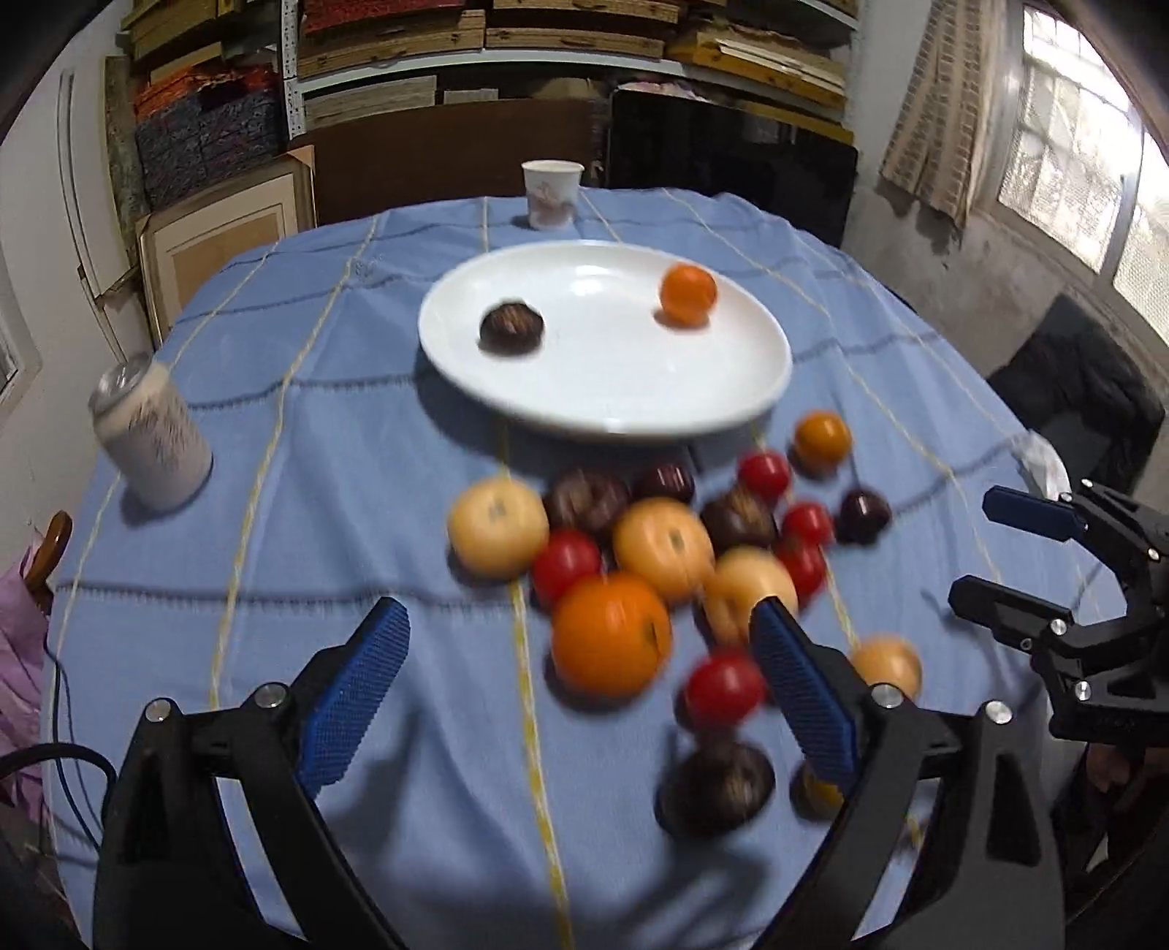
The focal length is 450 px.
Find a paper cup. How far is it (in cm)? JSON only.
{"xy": [549, 180], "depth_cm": 43.0}
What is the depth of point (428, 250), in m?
0.436
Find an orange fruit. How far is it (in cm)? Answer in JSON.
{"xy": [611, 625], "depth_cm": 14.6}
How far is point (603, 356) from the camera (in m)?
0.299
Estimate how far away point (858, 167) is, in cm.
118.6
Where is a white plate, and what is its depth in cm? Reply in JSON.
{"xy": [606, 370], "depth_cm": 28.8}
